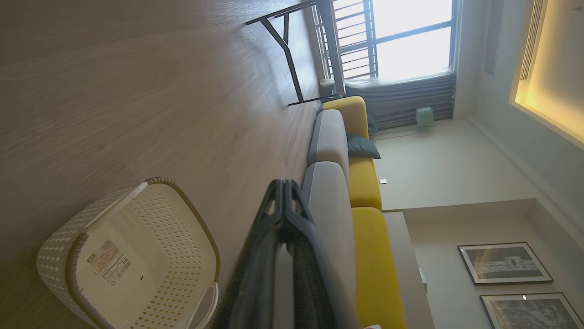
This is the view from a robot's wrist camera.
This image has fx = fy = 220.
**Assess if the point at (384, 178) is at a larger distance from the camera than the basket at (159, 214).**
Yes

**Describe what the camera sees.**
A sideways view of a living room with a wood-look floor, a basket near a dark gripper, a yellow and grey sofa, framed pictures and a bright window.

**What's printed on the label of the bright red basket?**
The basket is cream, not red; its label is too small to read.

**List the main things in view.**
Basket, gripper, sofa, cushions, table legs, window, curtain, framed pictures

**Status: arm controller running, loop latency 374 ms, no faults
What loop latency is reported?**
374 ms

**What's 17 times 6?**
102

